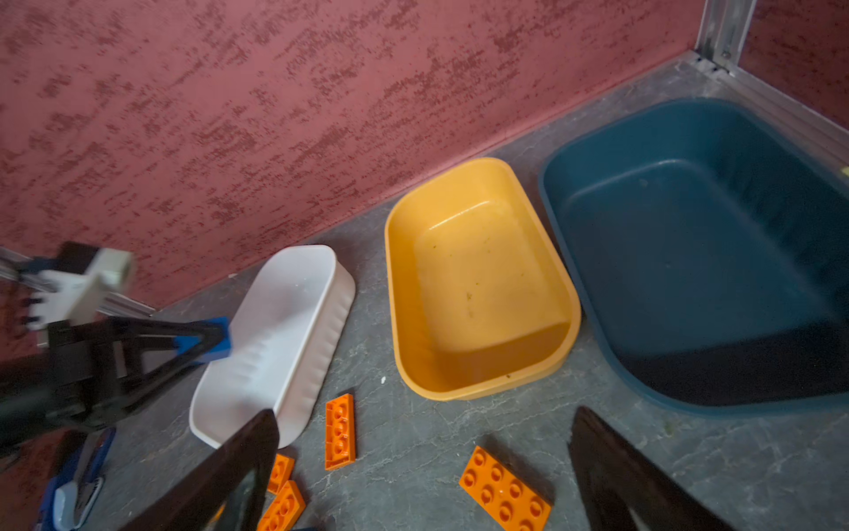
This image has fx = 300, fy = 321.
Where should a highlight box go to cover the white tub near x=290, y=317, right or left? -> left
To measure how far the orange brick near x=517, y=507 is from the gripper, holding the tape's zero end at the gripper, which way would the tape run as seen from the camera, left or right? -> right
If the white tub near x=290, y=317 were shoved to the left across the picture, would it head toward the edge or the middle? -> the edge
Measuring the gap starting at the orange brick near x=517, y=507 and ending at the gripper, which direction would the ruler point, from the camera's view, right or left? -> left
